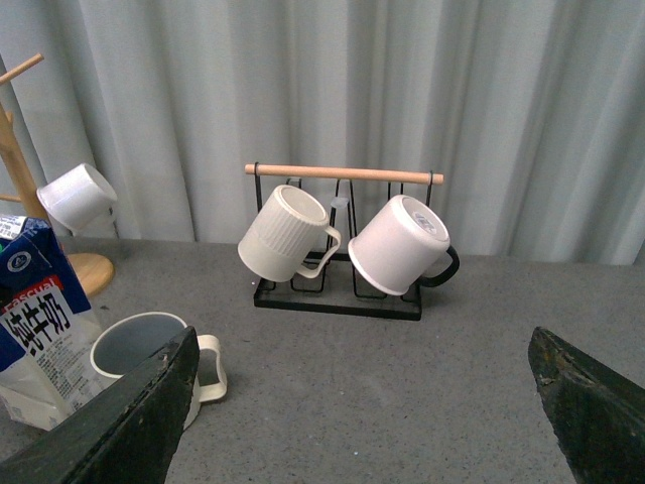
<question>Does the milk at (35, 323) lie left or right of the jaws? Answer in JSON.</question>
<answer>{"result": "left"}</answer>
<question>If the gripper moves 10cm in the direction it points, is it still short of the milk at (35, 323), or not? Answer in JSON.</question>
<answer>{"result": true}</answer>
